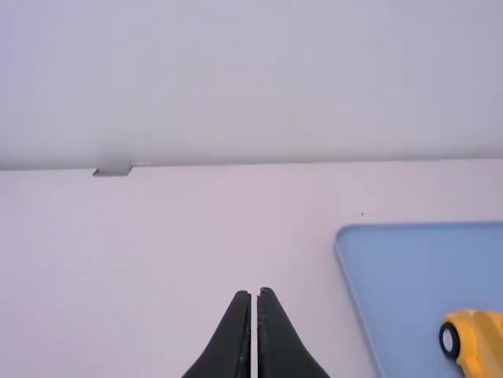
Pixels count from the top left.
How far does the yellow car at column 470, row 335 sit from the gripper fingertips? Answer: 247 millimetres
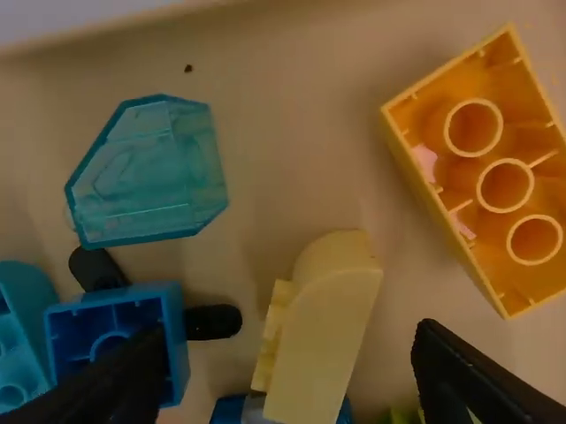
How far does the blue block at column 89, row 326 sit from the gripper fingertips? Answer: 64 millimetres
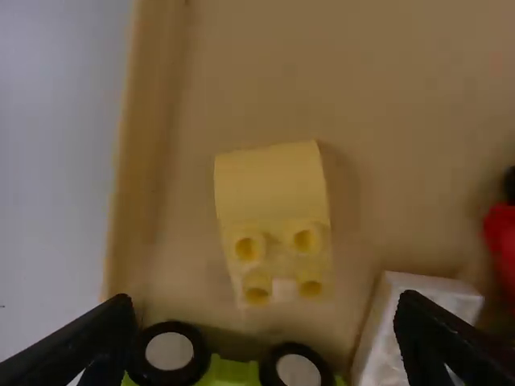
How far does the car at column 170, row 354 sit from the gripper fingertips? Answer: 47 millimetres
